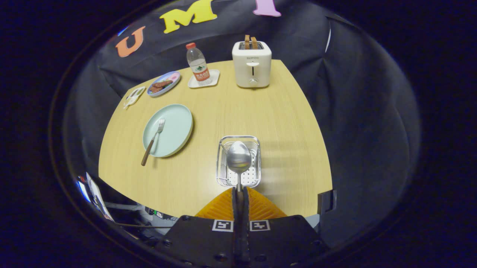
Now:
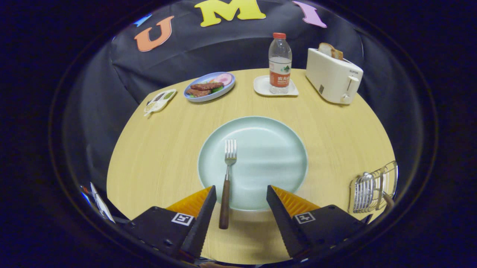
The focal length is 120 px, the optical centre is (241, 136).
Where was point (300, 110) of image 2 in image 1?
[211, 96]
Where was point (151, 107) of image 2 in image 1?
[128, 101]
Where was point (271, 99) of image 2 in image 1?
[197, 90]
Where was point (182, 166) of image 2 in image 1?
[140, 137]
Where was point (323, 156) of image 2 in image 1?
[210, 129]
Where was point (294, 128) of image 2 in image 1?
[199, 110]
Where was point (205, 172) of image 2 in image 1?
[147, 138]
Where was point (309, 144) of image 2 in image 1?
[203, 120]
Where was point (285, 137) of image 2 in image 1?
[187, 116]
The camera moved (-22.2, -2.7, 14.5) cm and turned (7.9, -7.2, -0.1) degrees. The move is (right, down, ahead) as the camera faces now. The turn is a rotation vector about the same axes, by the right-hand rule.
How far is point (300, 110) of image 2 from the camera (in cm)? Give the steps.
Match in image 1: (211, 96)
Lens distortion: too large to triangulate
Depth by eye: about 29.7 cm
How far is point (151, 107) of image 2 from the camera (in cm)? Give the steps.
Match in image 1: (128, 101)
Lens distortion: too large to triangulate
Depth by eye: about 41.5 cm
